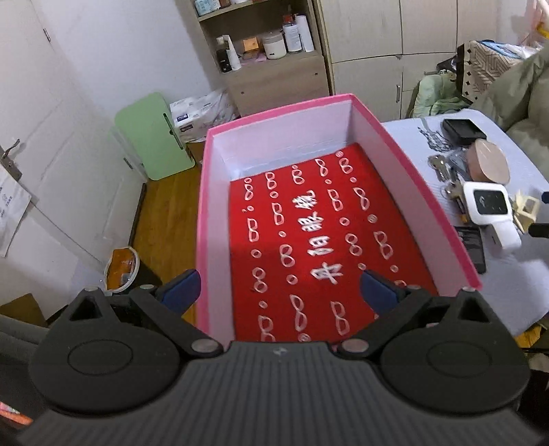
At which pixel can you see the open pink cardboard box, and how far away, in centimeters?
(425, 202), 20.0 centimeters

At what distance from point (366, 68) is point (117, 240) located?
158.2 centimetres

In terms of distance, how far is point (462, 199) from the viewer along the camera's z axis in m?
0.269

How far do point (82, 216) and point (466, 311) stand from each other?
1.404m

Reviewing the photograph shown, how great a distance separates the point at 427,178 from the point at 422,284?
0.187 m

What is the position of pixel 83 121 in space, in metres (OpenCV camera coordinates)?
(-1.122, -0.520, 1.096)

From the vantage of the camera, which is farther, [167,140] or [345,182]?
[167,140]

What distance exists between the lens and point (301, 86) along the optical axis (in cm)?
108.6

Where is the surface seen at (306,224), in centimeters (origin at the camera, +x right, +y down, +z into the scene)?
(3.4, 1.5, 29.9)

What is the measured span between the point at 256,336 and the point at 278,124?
260mm

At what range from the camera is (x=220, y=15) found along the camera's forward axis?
94.6 centimetres

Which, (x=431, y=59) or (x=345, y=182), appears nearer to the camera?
(x=345, y=182)

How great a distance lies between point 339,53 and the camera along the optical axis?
952 mm

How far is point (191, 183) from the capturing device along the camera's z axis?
155.5cm

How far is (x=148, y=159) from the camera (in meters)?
1.559

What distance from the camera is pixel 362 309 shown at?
224mm

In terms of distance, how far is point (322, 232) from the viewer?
0.288m

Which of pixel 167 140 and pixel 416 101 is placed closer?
pixel 416 101
